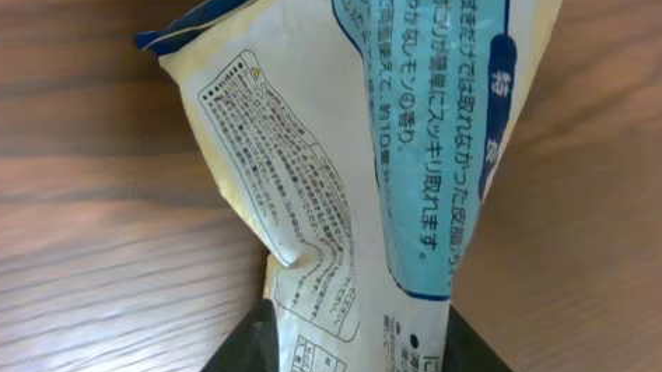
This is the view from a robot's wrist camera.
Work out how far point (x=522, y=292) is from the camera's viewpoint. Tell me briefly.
Measured from the camera, point (x=522, y=292) is 22.0 centimetres away.
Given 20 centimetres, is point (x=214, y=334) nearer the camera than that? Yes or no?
yes
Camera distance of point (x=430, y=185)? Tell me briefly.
The distance between the lens and point (x=430, y=185) is 7.2 centimetres.
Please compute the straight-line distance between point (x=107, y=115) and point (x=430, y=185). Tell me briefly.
As the crow flies, point (x=107, y=115) to point (x=430, y=185) is 12.2 centimetres.
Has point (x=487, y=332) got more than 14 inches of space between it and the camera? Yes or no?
no
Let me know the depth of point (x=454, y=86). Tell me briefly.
Point (x=454, y=86) lies at roughly 6.9 centimetres from the camera.
